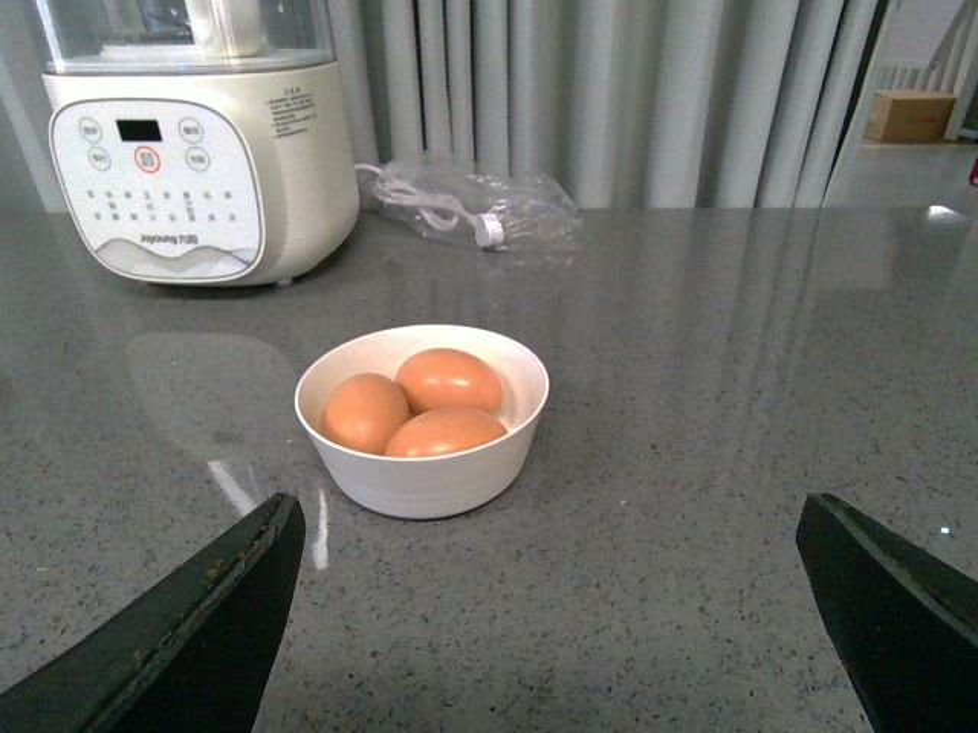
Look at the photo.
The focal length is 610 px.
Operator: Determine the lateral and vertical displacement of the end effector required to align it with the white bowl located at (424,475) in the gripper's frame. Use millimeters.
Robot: left: 35 millimetres / down: 87 millimetres
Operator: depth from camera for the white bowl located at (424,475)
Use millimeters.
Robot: 242 millimetres
